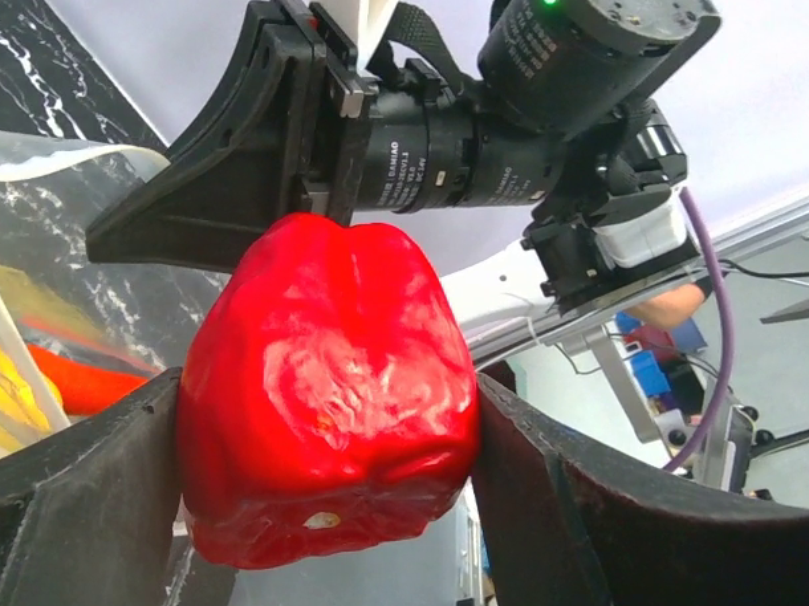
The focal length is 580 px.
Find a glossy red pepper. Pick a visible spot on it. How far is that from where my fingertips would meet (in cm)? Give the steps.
Where the fingertips would meet: pixel (326, 381), depth ≈ 14.9 cm
Glossy red pepper: pixel (328, 399), depth ≈ 10.9 cm
Forward = object depth − fingertip depth = 10.9 − 14.9 = -4.0 cm
Right of the fingertips ≈ 0.1 cm
Down from the fingertips ≈ -0.1 cm
Total distance = √(forward² + right² + down²) = √((-4.0)² + 0.1² + (-0.1)²) = 4.0 cm
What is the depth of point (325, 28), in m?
0.208
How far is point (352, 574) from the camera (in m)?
0.643
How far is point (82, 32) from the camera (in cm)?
68.0
